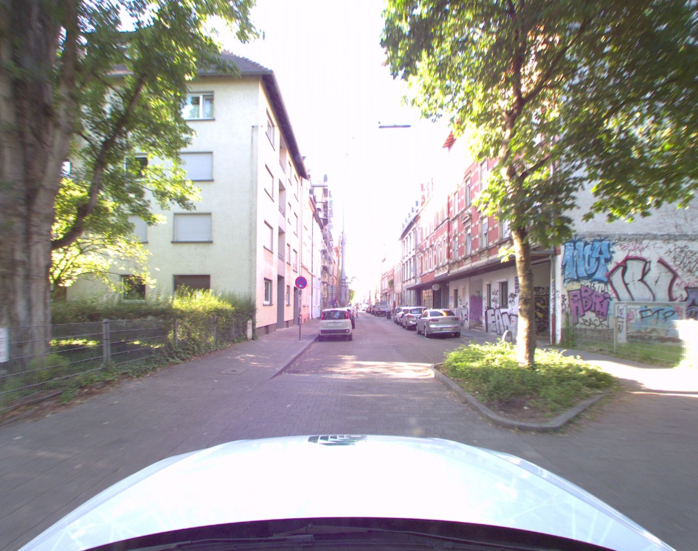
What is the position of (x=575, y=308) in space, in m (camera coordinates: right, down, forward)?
(8.31, 1.24, 13.69)

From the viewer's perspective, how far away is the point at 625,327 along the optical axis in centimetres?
1314

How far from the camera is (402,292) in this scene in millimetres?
56050

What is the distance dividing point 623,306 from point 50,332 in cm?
1667

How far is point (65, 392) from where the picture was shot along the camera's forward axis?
5088 millimetres

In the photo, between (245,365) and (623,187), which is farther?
(245,365)

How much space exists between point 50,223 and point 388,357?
28.4 feet

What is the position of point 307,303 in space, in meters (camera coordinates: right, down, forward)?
(-4.13, 2.79, 34.99)

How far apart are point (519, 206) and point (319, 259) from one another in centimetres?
3798

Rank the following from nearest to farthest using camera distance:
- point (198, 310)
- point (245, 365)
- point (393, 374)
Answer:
point (393, 374) < point (245, 365) < point (198, 310)

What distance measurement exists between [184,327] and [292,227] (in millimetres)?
16846

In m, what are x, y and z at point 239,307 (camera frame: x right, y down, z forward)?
(-4.26, 1.23, 13.60)

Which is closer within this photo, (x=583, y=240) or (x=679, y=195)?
(x=679, y=195)

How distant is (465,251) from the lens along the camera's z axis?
83.1 ft

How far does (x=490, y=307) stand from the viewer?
20.4 meters

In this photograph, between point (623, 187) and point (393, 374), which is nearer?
point (623, 187)

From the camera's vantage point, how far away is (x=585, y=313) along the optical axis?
1364cm

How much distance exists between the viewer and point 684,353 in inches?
383

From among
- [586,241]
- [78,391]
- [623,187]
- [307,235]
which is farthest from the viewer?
[307,235]

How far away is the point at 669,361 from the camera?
9307mm

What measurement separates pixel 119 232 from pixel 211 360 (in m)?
3.89

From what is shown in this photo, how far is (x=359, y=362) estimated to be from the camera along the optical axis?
397 inches

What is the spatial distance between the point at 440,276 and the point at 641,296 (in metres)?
18.4
